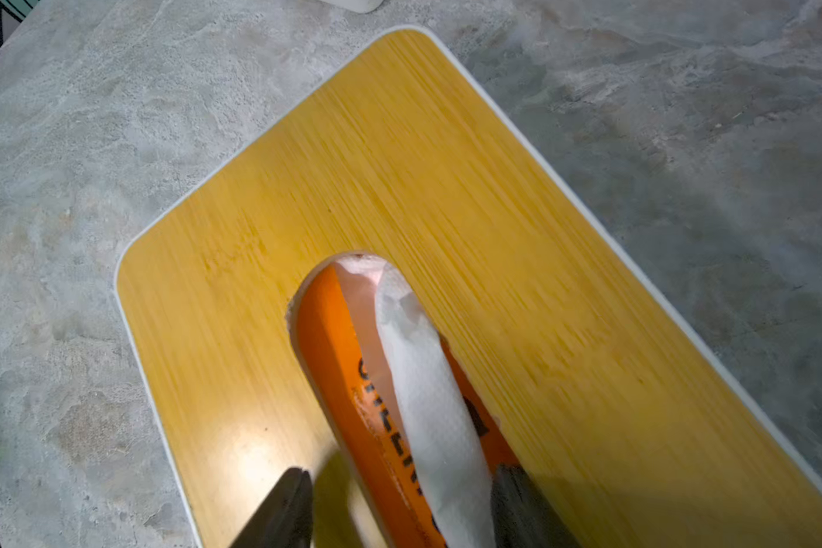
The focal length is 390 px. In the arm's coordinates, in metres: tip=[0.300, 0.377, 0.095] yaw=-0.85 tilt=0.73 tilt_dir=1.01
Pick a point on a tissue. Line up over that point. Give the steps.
Tissue: at (427, 402)
Spot straight below the gripper: (398, 487)
Offset right in the picture ~ 0.008 m
Offset up in the picture ~ 0.018 m
Picture right, in the arm's axes = (cos(yaw), sin(yaw)) = (cos(-0.85), sin(-0.85)) = (0.660, -0.751)
Picture up, in the arm's axes = (-sin(yaw), cos(yaw)) = (0.751, 0.660)
Move = offset right * picture right + offset up * picture up = 0.008 * (0.660, -0.751) + 0.018 * (0.751, 0.660) = (0.019, 0.006) m
Goal = tip + move = (0.300, 0.377) + (0.019, 0.006) = (0.319, 0.383) m
Distance to move = sqrt(0.019**2 + 0.006**2) = 0.01992 m
Already lined up (within 0.02 m)? 0.01992 < 0.02, so yes
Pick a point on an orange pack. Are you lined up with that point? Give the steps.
Orange pack: at (341, 402)
Spot straight below the gripper: (398, 487)
Offset right in the picture ~ -0.017 m
Offset up in the picture ~ 0.017 m
Picture right, in the arm's axes = (cos(yaw), sin(yaw)) = (cos(-0.85), sin(-0.85)) = (0.660, -0.751)
Picture up, in the arm's axes = (-sin(yaw), cos(yaw)) = (0.751, 0.660)
Move = offset right * picture right + offset up * picture up = -0.017 * (0.660, -0.751) + 0.017 * (0.751, 0.660) = (0.002, 0.024) m
Goal = tip + move = (0.300, 0.377) + (0.002, 0.024) = (0.302, 0.401) m
Distance to move = sqrt(0.002**2 + 0.024**2) = 0.024 m
Lined up (within 0.02 m)? 0.024 >= 0.02, so no
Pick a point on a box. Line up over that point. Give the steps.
Box: at (434, 160)
Spot straight below the gripper: (398, 487)
Offset right in the picture ~ 0.009 m
Offset up in the picture ~ 0.080 m
Picture right, in the arm's axes = (cos(yaw), sin(yaw)) = (cos(-0.85), sin(-0.85)) = (0.660, -0.751)
Picture up, in the arm's axes = (-sin(yaw), cos(yaw)) = (0.751, 0.660)
Move = offset right * picture right + offset up * picture up = 0.009 * (0.660, -0.751) + 0.080 * (0.751, 0.660) = (0.066, 0.046) m
Goal = tip + move = (0.300, 0.377) + (0.066, 0.046) = (0.366, 0.423) m
Distance to move = sqrt(0.066**2 + 0.046**2) = 0.080 m
Already lined up (within 0.02 m)? 0.080 >= 0.02, so no
